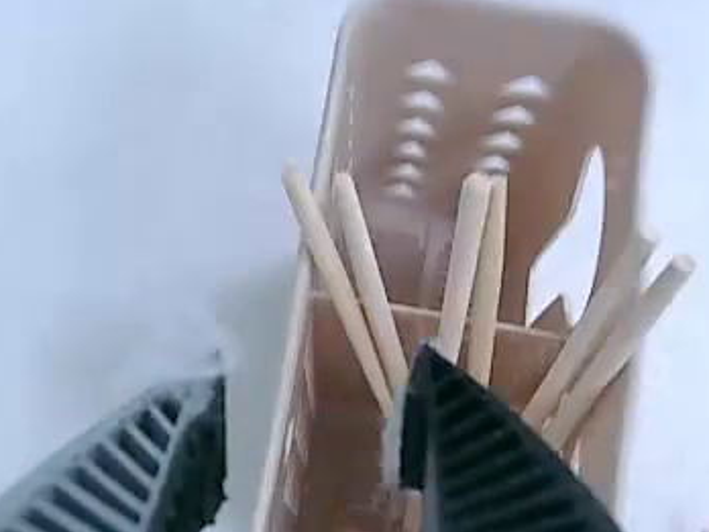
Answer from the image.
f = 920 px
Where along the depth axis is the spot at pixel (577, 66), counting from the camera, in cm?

24.0 cm

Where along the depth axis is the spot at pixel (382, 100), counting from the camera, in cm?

27.5 cm

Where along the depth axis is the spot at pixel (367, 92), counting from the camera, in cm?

26.9 cm

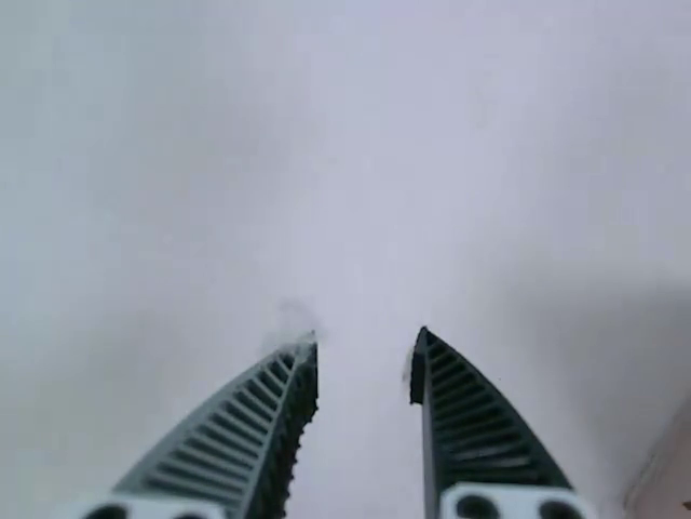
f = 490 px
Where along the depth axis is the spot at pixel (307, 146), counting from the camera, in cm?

25.3 cm

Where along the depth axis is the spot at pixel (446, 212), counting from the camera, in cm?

24.2 cm

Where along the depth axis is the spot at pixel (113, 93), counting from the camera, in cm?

27.0 cm

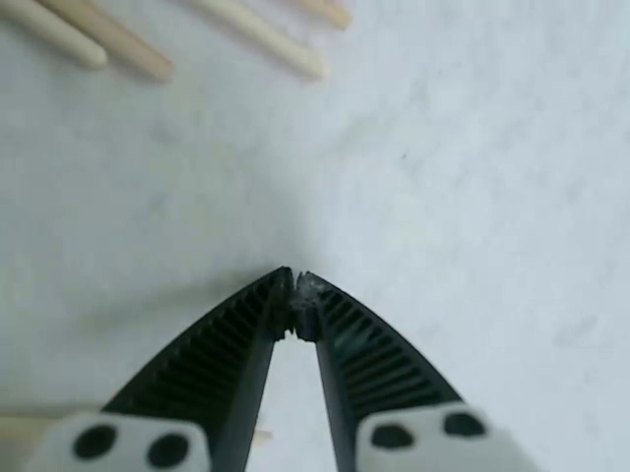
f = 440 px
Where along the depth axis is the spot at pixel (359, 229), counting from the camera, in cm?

14.9 cm

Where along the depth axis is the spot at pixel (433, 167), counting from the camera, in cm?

15.2 cm

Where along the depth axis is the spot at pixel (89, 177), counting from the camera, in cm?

12.4 cm

